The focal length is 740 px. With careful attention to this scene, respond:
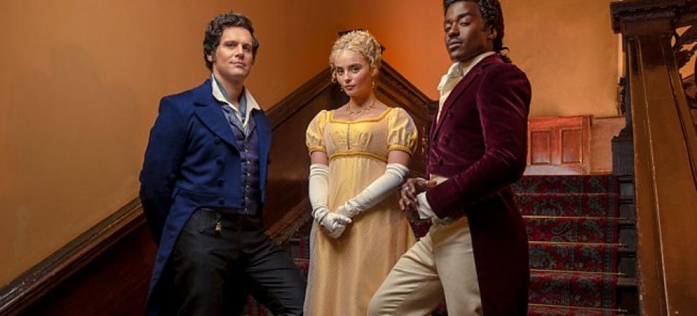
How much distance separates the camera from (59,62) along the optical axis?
300 centimetres

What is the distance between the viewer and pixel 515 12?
912 centimetres

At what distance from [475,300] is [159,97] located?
2.06 m

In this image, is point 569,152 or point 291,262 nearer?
point 291,262

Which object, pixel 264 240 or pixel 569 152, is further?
pixel 569 152

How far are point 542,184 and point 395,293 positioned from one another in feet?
8.72

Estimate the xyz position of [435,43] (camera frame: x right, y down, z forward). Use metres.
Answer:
(0.96, -1.27, 8.18)

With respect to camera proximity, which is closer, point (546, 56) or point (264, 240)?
point (264, 240)

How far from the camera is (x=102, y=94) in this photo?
126 inches

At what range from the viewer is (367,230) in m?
2.92

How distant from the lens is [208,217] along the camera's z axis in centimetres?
251

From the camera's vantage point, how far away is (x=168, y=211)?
8.46 ft

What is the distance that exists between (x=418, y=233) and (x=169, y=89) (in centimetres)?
158

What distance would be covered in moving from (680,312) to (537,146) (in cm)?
740

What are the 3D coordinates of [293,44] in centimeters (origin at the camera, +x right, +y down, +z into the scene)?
(-35, -73, 478)

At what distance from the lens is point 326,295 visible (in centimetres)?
293

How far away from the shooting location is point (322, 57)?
5193 millimetres

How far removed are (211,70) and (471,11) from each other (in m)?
1.06

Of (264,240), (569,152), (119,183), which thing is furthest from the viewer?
(569,152)

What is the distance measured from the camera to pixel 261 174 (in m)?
2.66

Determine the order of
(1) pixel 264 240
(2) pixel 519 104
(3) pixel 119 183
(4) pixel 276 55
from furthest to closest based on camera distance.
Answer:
(4) pixel 276 55
(3) pixel 119 183
(1) pixel 264 240
(2) pixel 519 104

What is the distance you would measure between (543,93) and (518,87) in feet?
23.4

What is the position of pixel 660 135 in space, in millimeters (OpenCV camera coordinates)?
(1064, -77, 2502)
